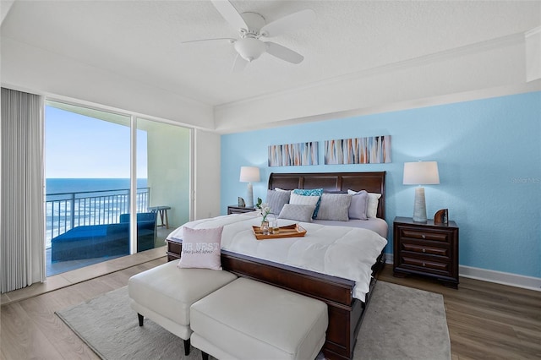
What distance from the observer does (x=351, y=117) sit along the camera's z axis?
400 centimetres

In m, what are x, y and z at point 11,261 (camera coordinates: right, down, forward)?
(-2.96, 0.93, 2.75)

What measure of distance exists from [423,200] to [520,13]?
6.79 feet

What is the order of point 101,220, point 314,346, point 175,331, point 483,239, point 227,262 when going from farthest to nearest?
1. point 101,220
2. point 483,239
3. point 227,262
4. point 175,331
5. point 314,346

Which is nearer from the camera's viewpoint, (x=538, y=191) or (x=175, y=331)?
(x=175, y=331)

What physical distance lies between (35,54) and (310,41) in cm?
315

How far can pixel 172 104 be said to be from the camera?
14.4 feet

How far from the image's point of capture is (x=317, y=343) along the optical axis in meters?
1.58

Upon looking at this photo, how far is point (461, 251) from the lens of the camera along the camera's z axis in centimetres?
321

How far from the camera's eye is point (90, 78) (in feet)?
10.7

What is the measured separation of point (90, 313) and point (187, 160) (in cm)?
329

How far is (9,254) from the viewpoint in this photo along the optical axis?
273 centimetres

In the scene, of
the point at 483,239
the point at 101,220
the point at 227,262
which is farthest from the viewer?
the point at 101,220

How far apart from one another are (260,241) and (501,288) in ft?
9.67

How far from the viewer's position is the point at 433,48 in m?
2.74

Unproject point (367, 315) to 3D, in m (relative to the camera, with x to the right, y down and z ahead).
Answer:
(0.93, 1.30, 2.30)

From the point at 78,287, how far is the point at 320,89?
14.0ft

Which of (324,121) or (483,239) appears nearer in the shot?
(483,239)

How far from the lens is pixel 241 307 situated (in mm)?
1619

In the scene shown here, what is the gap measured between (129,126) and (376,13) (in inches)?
151

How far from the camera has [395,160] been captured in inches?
144

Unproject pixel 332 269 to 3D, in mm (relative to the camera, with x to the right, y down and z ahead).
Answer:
(476, 683, 1838)

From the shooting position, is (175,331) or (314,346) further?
(175,331)
